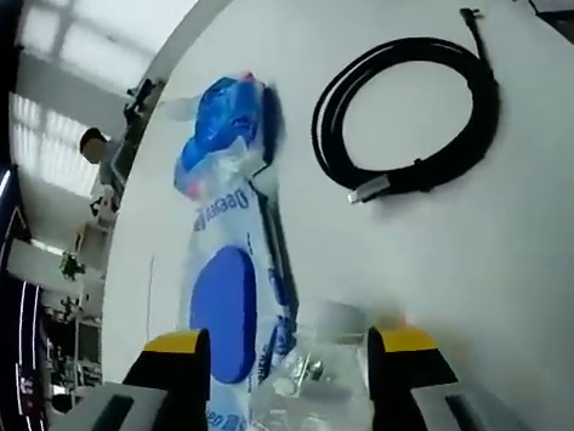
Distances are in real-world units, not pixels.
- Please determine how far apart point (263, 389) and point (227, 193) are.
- Just about 15.6 cm.
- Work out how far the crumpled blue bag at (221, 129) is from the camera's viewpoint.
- I'd estimate 22.1 cm.
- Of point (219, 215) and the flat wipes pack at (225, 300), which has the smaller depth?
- The flat wipes pack at (225, 300) is closer to the camera.
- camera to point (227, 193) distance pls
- Maybe 21.4 cm.
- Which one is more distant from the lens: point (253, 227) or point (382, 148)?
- Point (253, 227) lies farther out.
